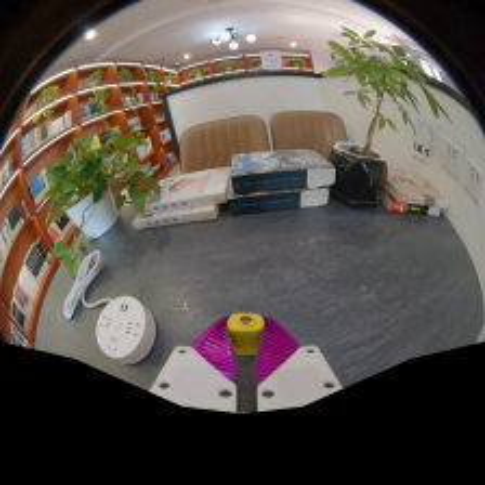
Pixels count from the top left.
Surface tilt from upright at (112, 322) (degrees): 90
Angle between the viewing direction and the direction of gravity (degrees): 48
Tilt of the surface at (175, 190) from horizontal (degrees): 2
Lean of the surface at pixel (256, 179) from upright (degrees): 6
